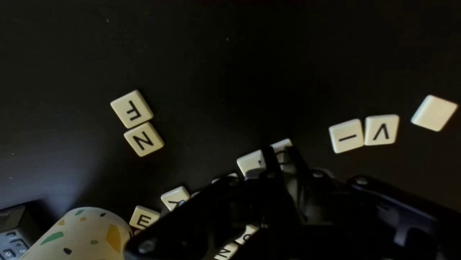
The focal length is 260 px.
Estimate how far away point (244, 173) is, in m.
0.182
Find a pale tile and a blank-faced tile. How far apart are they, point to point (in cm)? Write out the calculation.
Pale tile: pixel (281, 143), depth ≈ 17.3 cm
Blank-faced tile: pixel (434, 113), depth ≈ 16.2 cm
Difference across the image ≈ 9.4 cm
Depth difference = 17.3 - 16.2 = 1.1 cm
Straight-line distance = √(difference across the image² + depth difference²) = √(9.4² + 1.1²) = 9.5 cm
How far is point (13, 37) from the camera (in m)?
0.146
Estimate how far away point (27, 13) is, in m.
0.140
